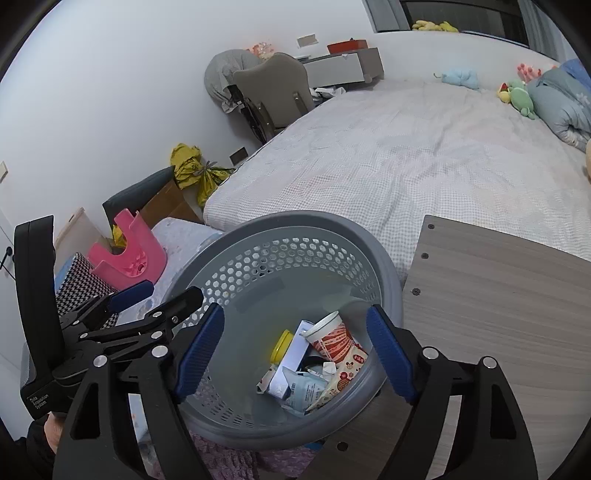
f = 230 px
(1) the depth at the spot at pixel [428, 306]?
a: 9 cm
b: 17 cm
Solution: b
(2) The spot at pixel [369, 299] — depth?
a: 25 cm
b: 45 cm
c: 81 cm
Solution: a
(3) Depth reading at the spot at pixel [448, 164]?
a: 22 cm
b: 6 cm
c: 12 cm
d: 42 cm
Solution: d
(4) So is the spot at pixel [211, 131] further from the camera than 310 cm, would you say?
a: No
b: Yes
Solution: a
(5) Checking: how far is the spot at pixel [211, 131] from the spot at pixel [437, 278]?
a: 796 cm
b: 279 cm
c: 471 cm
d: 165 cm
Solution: d
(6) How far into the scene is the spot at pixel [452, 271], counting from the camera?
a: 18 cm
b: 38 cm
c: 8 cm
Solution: a
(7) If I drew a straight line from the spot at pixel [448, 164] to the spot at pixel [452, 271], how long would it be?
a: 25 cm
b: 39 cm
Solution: b
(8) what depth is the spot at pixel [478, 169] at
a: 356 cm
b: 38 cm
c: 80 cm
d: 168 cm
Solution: b
